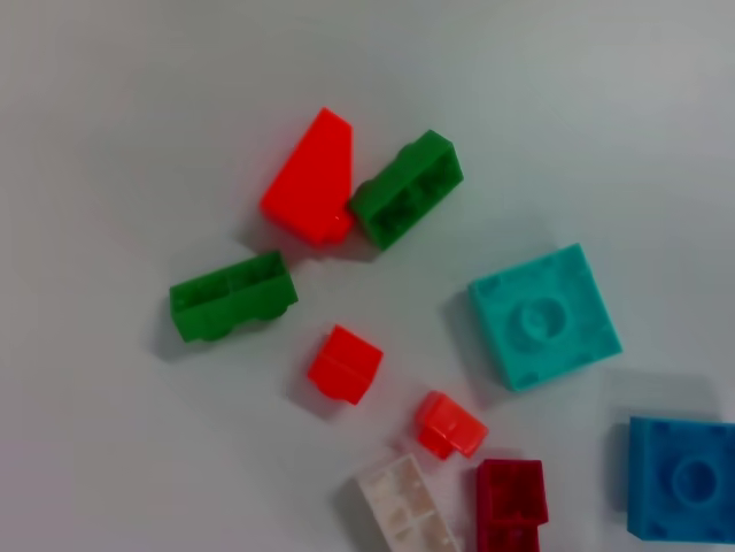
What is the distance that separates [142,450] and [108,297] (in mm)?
42

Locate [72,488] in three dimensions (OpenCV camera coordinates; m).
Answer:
(-0.075, 0.054, 0.185)

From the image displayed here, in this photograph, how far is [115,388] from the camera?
0.617ft

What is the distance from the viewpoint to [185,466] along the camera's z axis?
0.615 feet

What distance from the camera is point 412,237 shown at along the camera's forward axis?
19.8 cm

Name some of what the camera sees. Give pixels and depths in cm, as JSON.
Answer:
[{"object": "green block", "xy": [404, 188], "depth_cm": 18.3}, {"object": "teal plate", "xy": [542, 316], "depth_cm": 19.0}, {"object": "red wedge", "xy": [311, 177], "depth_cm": 18.3}]

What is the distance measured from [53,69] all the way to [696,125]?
0.183 meters

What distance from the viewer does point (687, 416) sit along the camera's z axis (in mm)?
198

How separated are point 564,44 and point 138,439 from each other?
0.164 m

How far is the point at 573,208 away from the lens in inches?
7.95

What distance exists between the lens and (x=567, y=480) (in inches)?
7.66

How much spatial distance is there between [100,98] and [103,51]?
0.044ft

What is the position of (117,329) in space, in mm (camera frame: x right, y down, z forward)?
(-65, 13, 190)

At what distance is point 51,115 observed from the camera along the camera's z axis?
19.3 centimetres

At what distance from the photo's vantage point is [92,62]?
195 millimetres
